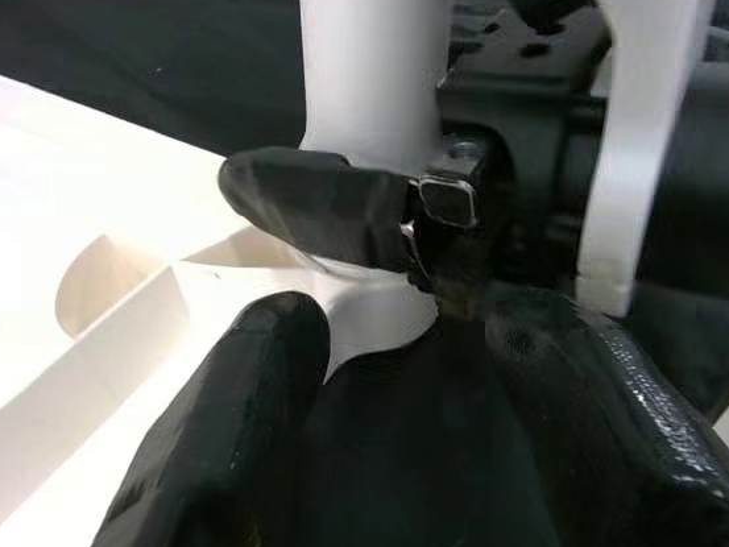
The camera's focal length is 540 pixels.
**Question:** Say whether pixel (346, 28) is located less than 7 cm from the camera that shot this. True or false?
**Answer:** False.

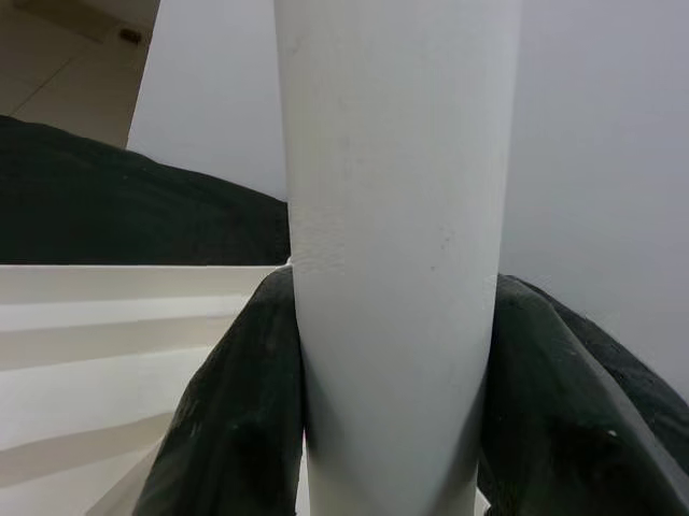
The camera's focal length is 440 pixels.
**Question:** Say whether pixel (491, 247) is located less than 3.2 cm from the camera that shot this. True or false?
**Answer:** False.

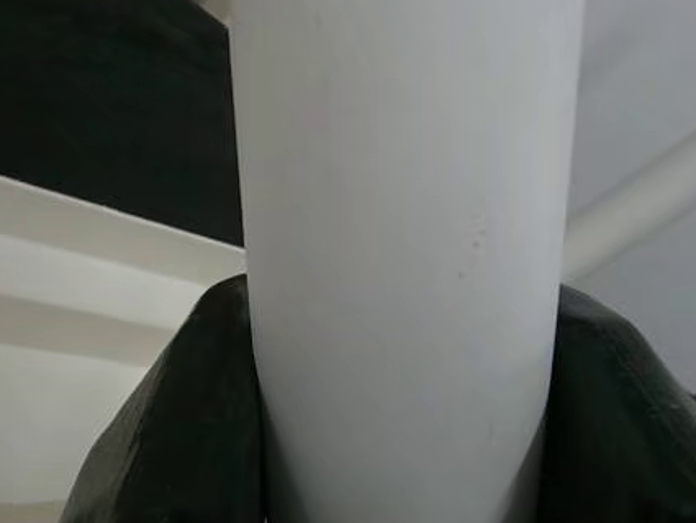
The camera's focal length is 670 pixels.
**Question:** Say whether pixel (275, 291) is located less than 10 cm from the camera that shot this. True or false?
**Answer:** True.

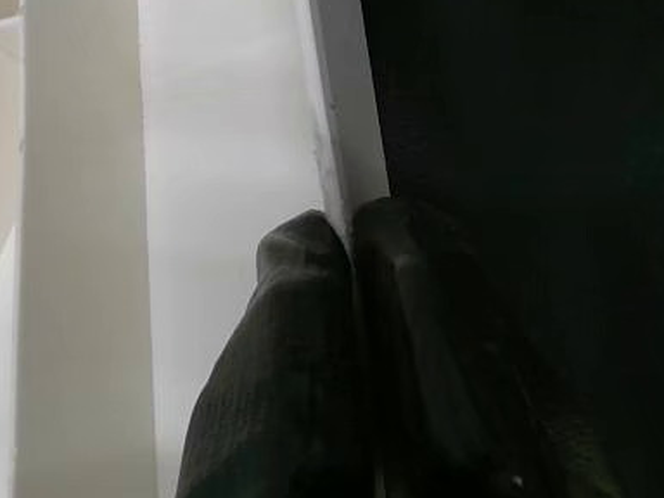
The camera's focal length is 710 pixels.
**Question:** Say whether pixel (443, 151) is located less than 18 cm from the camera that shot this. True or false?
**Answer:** True.

